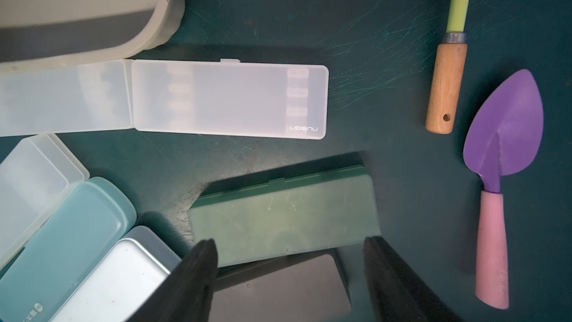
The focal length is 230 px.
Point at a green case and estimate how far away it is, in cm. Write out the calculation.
Position in the image: (283, 218)
Opposite edges: (192, 233), (375, 201)
Size in pixels = √((375 − 192)² + (233 − 201)²) = 186 px
True size ≈ 19.3 cm
Distance from the camera = focal length × true size ÷ size in pixels = 230 × 19.3 ÷ 186 = 23.9 cm
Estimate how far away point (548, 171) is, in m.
0.245
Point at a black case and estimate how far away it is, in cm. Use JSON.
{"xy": [276, 293], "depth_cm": 25.4}
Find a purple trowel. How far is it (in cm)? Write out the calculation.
Position in the image: (505, 129)
Opposite edges: (475, 282), (516, 72)
Size in pixels = √((516 − 475)² + (282 − 72)²) = 214 px
True size ≈ 20.2 cm
Distance from the camera = focal length × true size ÷ size in pixels = 230 × 20.2 ÷ 214 = 21.7 cm
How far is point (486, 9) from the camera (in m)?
0.229
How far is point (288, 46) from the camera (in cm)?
24.2
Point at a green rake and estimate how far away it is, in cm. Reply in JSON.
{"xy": [446, 82], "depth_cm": 21.6}
